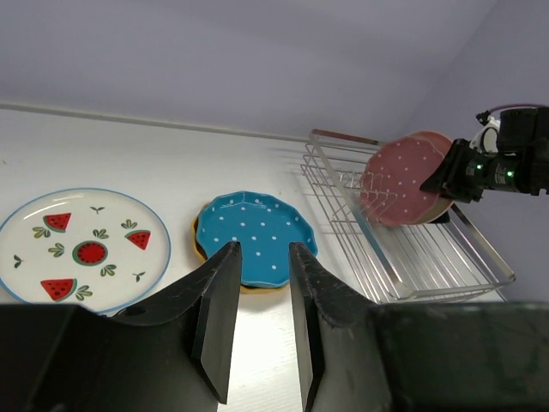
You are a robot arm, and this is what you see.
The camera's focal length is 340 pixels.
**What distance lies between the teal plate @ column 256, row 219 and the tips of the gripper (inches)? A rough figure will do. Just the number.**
17

